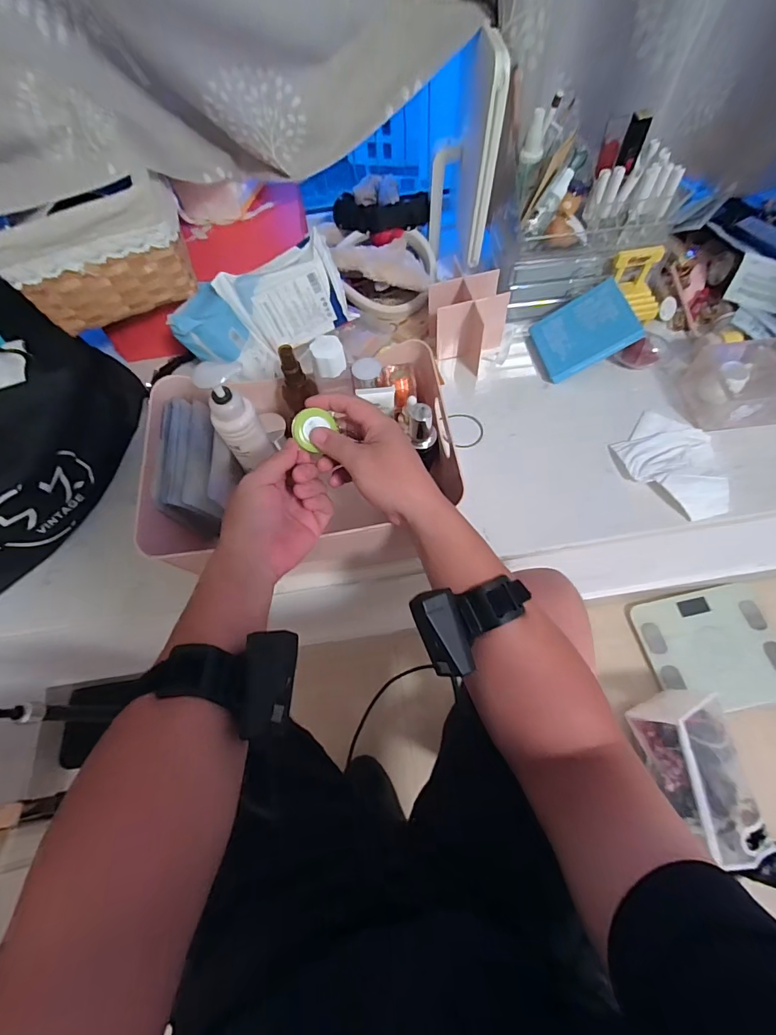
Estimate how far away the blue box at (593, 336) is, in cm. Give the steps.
Endpoints: (536, 360), (629, 304)
True size ≈ 16.0 cm
Size in pixels = √((629 - 536)² + (360 - 304)²) = 109 px
Focal length ≈ 430 px
Depth = focal length × true size / size in pixels = 430 × 16.0 / 109 = 63.1 cm
